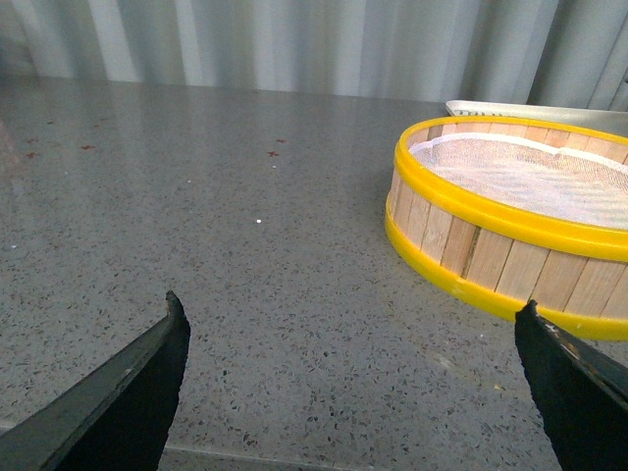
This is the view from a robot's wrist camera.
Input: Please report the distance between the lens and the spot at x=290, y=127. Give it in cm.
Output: approximately 55.0cm
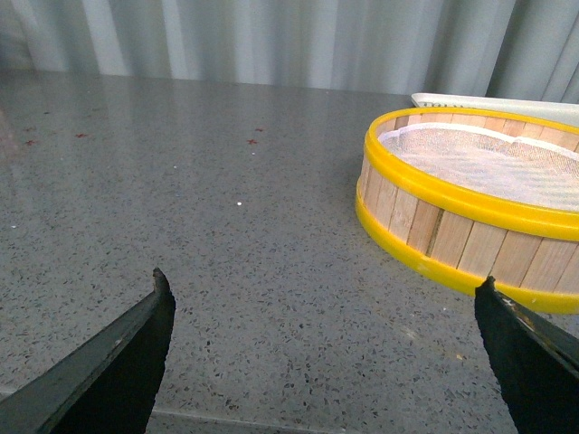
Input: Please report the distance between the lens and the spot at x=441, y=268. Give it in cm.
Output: approximately 23.4cm
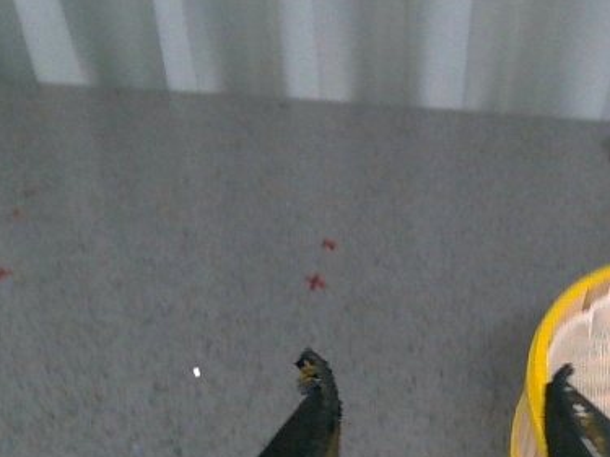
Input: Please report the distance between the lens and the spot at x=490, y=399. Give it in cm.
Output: approximately 33.8cm
